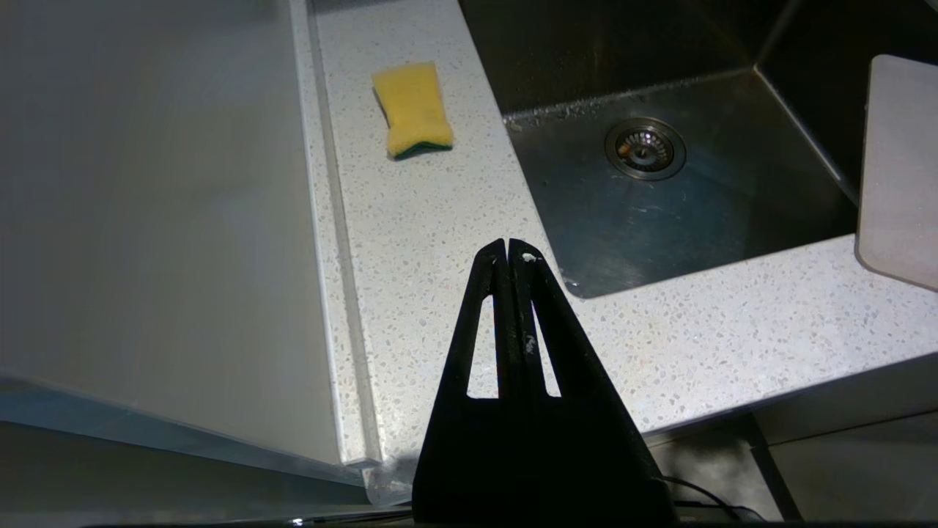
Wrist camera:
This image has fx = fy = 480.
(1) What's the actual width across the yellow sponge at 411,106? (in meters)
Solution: about 0.052 meters
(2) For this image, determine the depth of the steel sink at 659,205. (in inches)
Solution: about 25.6 inches
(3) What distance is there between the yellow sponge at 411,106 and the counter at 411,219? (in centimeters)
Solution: about 10.9 centimeters
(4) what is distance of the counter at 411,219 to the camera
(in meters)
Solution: about 0.381 meters
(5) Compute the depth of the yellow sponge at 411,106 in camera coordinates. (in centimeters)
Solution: about 41.6 centimeters
